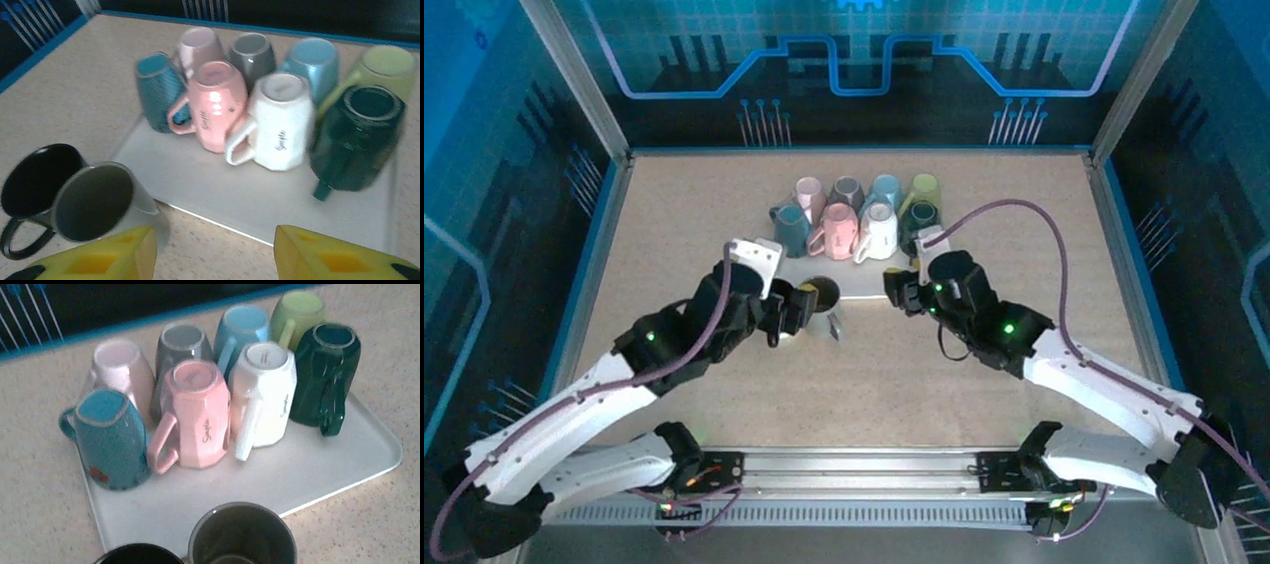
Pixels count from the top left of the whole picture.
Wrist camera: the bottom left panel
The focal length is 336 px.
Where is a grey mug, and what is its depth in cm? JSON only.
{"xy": [243, 556], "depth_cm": 34.4}
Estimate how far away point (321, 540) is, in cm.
36.6
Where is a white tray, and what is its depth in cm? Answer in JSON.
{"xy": [188, 501], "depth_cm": 39.0}
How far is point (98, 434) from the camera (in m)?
0.33
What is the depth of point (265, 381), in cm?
35.0
